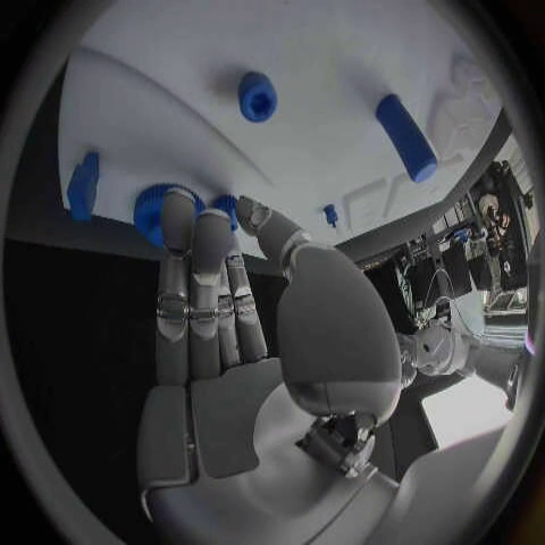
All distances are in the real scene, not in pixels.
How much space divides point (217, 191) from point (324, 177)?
0.089 metres

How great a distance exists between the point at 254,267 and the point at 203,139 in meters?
0.276

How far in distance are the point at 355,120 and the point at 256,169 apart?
7.2 cm

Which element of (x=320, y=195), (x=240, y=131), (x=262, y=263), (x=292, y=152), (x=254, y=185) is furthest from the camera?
(x=262, y=263)

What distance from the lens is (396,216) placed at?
0.713 ft

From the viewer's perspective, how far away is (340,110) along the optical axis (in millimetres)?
61

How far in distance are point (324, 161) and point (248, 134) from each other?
6.2 cm

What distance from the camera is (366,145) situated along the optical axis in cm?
8.4

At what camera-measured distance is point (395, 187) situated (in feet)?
0.439

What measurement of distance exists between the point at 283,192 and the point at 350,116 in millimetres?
75

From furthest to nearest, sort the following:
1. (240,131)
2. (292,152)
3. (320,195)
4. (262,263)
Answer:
1. (262,263)
2. (320,195)
3. (292,152)
4. (240,131)

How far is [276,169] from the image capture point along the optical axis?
9.6 cm

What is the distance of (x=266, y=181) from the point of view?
0.369ft

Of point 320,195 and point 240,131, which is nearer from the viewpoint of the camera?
point 240,131

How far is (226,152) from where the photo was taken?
0.269 feet

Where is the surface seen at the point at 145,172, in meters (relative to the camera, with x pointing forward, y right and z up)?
(0.072, -0.079, 0.052)

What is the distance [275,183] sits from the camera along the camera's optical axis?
4.29 inches

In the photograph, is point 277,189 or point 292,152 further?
point 277,189

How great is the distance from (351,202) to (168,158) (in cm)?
17.0

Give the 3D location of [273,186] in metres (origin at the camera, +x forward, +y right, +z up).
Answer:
(0.120, 0.004, 0.057)

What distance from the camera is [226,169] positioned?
94 millimetres

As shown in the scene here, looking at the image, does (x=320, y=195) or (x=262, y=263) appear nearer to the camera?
(x=320, y=195)

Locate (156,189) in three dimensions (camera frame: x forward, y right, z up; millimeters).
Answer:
(84, -78, 47)
